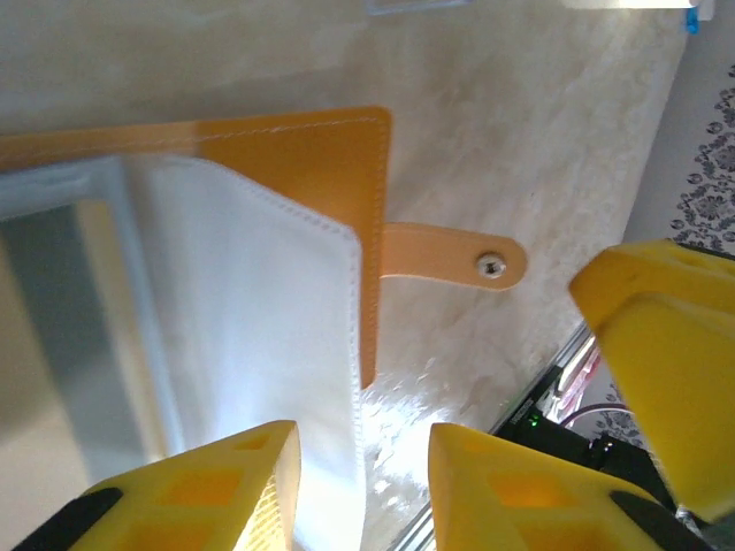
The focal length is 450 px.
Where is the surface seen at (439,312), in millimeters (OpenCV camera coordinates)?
(38, 19, 237)

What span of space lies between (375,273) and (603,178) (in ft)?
1.043

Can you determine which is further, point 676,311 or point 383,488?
point 383,488

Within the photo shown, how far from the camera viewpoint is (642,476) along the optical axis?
1.201ft

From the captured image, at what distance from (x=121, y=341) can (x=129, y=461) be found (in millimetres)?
35

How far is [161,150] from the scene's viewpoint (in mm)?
96

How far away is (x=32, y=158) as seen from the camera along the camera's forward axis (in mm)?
82

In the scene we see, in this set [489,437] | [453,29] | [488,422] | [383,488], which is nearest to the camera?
[489,437]

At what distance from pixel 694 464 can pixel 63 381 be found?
0.408 ft

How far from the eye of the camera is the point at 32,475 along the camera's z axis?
97 mm

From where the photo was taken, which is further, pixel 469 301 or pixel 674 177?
pixel 674 177

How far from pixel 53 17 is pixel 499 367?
0.335m

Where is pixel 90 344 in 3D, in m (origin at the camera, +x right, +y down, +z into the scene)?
(-0.059, 0.015, 0.094)

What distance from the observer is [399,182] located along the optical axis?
17.2 centimetres

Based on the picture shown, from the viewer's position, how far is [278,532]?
7.4cm

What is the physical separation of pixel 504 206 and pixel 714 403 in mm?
183

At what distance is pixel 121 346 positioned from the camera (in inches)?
3.93

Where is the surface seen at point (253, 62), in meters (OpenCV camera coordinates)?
(-0.028, -0.052, 0.110)

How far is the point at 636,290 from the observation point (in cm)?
11.5

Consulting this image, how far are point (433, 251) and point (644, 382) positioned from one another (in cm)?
8.6

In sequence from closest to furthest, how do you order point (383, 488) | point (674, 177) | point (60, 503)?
point (60, 503) → point (383, 488) → point (674, 177)

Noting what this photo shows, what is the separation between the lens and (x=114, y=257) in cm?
9.3

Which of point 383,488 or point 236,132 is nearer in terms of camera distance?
point 236,132
